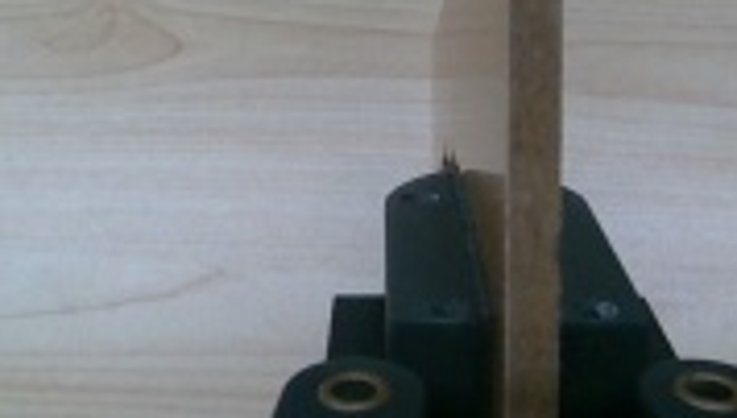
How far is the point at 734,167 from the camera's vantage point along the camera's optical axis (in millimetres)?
228

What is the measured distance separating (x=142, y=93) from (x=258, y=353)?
0.078 meters

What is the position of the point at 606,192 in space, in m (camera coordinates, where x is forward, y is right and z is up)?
(0.229, 0.061, 0.004)

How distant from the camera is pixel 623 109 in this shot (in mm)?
234

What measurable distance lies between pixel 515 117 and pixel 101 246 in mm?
186

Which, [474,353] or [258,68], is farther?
[258,68]

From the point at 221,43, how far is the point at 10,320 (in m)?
0.091

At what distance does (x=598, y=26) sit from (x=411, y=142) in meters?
0.060

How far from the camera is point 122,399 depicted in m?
0.225

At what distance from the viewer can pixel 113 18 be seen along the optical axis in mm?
252

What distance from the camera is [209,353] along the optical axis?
0.226 m

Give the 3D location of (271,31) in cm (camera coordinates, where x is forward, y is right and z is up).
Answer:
(24.7, -2.6, 4.9)

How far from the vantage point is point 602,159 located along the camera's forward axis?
0.231 metres

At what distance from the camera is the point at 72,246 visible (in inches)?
9.29

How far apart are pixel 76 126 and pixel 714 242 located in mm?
169

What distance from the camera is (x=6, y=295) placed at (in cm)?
23.4

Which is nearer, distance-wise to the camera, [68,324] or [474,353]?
[474,353]

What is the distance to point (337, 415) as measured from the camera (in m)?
0.071

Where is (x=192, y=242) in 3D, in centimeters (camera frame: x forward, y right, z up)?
(23.4, -4.5, -0.8)
